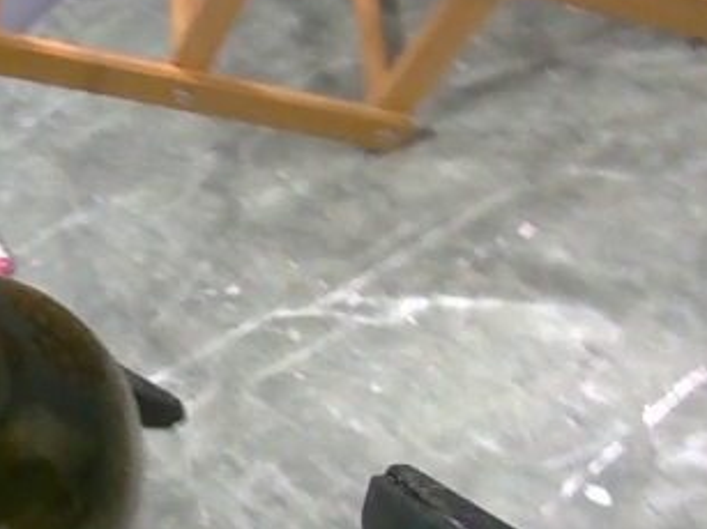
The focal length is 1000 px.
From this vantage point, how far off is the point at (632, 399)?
419 mm
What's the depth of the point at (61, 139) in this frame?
628 mm
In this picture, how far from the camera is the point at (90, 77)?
458 mm
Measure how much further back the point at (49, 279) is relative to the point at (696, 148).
92 mm
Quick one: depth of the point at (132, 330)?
524 mm
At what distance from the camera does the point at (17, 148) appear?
638 mm
